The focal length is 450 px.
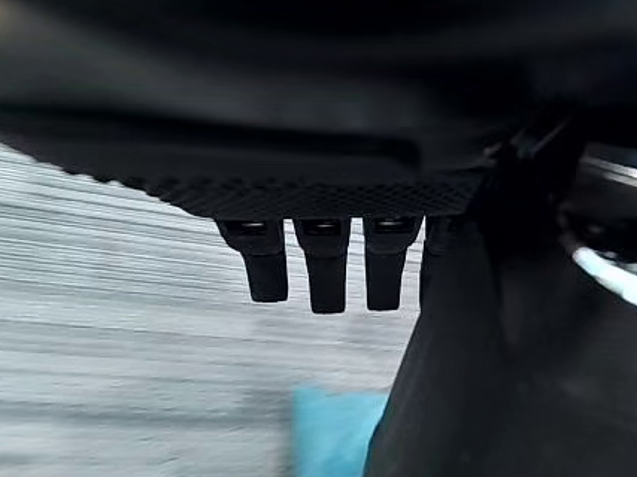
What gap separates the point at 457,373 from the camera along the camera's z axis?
0.07 m

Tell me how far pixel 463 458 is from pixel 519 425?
0.044 feet

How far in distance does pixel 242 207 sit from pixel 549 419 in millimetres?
67

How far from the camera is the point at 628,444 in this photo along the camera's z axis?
5.9 centimetres

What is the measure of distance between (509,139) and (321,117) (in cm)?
2.7

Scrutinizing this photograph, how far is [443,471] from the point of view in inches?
3.01

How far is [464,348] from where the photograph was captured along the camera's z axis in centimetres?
7.2

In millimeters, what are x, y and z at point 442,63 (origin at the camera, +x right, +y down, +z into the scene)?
(15, -21, 55)

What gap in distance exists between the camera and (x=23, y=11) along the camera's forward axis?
0.178ft

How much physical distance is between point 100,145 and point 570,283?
0.07 m

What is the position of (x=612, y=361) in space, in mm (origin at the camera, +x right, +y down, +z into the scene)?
(39, 16, 57)

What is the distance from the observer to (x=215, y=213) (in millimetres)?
98

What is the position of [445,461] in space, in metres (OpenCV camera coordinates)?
(0.022, 0.039, 0.076)

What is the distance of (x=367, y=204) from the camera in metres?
0.09

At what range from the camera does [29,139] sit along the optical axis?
0.226 feet

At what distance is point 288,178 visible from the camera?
0.08 meters

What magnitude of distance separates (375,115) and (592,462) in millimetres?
60

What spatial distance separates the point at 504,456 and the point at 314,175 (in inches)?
2.18
